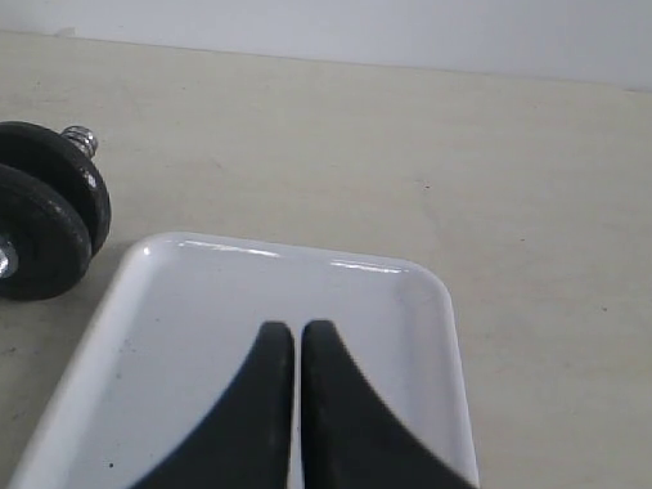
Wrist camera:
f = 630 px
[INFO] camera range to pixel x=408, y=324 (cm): 37.4
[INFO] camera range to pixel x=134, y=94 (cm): 56.3
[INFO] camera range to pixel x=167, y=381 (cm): 32.7
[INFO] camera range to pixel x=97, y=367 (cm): 32.7
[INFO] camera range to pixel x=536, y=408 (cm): 34.1
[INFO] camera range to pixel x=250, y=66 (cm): 63.5
